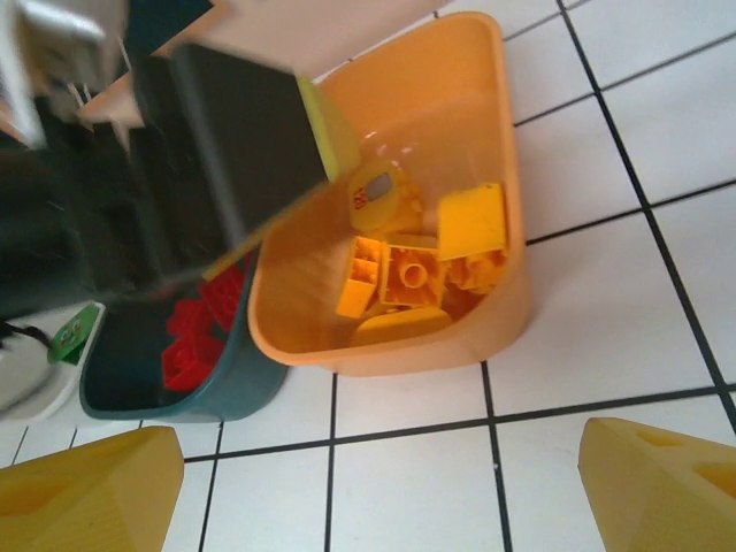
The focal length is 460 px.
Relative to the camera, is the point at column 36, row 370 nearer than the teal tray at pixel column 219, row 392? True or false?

False

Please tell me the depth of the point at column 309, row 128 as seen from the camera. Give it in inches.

5.3 in

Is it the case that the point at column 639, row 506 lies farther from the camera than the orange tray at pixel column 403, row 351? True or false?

False

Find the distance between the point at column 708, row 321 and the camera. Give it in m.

0.204 m

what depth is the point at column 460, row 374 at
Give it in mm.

254 mm

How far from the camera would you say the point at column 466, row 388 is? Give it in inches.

9.8 in

